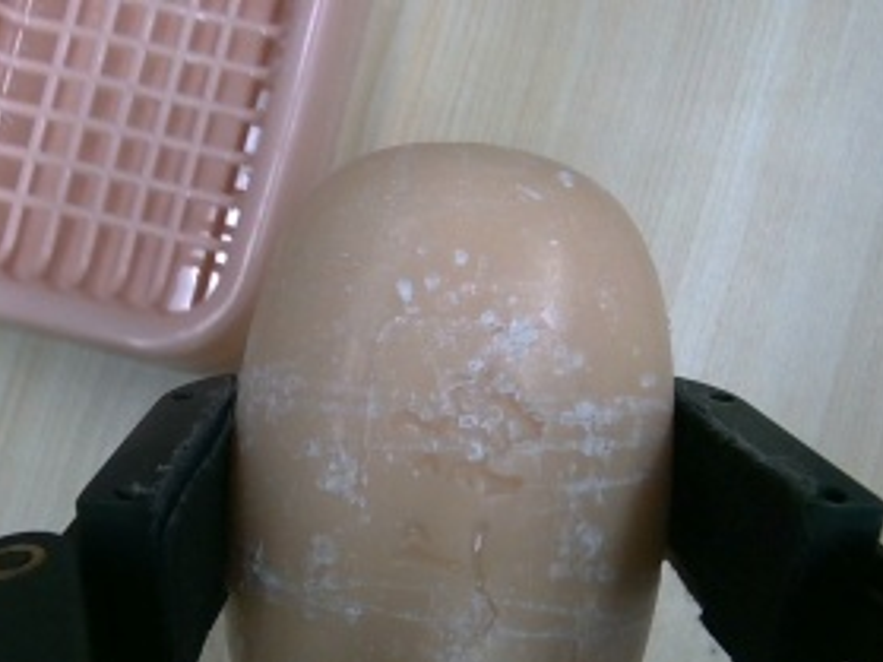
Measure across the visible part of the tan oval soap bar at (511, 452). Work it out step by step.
Physical size ~ 5.2 cm
Edge pixels: (238, 452), (669, 452)
Apparent size = 669 - 238 = 431 px
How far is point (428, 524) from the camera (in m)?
0.075
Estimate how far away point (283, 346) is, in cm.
8.0
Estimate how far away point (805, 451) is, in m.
0.076
